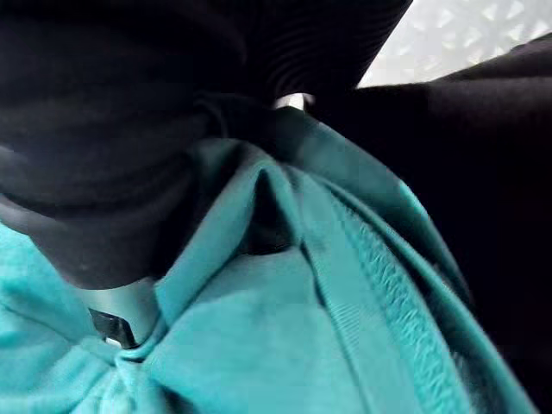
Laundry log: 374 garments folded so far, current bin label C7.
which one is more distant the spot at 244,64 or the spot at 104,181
spot at 244,64
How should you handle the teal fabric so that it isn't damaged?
Grip it gently, without yanking.
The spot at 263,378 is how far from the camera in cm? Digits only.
6.7
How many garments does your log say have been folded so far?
The log says 374 garments have been folded so far.
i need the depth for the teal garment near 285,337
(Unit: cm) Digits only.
6.2
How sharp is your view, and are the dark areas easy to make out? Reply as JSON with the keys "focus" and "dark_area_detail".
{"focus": "somewhat blurry", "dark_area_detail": "low"}
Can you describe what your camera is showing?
A close-up of crumpled teal fabric with a stitched seam, next to black fabric, with a bit of pale textured surface at the top right.
